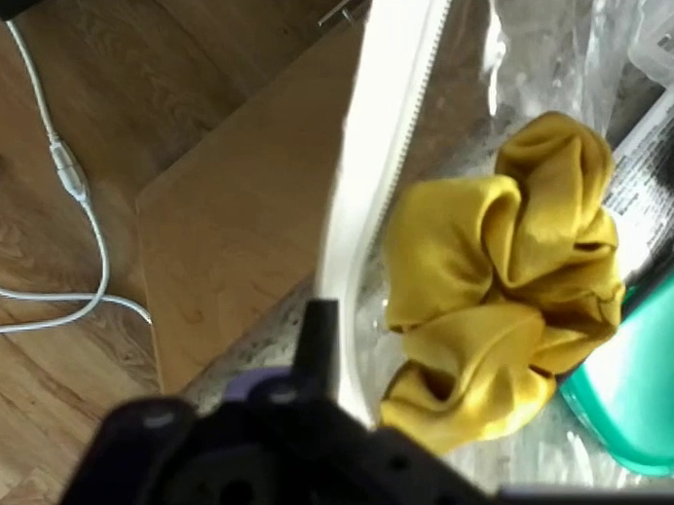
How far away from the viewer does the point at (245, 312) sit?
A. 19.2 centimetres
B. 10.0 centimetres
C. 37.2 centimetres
C
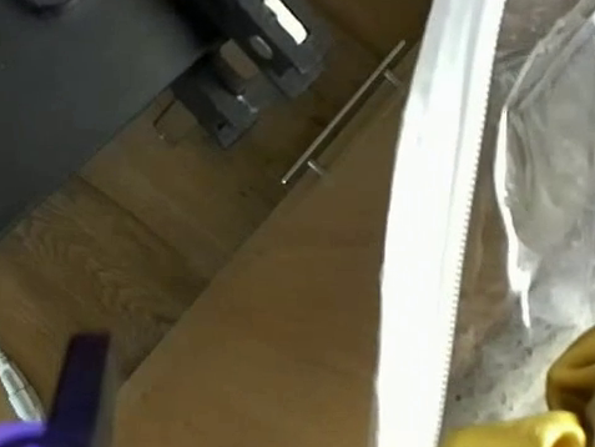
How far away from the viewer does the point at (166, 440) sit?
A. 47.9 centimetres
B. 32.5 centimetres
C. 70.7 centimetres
C
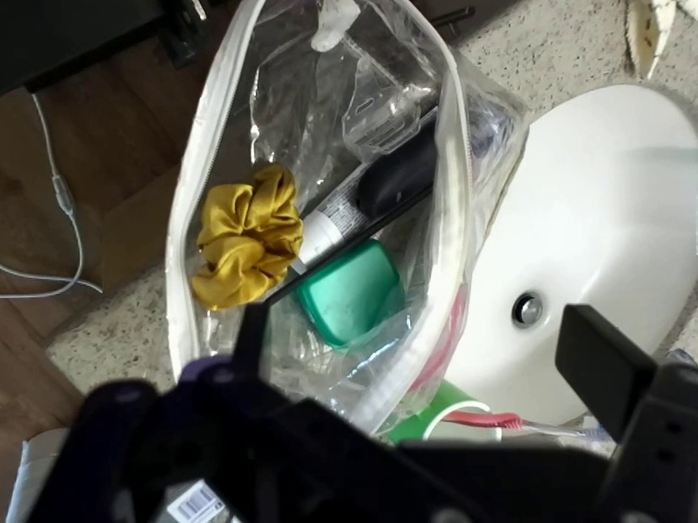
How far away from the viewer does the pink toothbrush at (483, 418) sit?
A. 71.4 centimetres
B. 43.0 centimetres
B
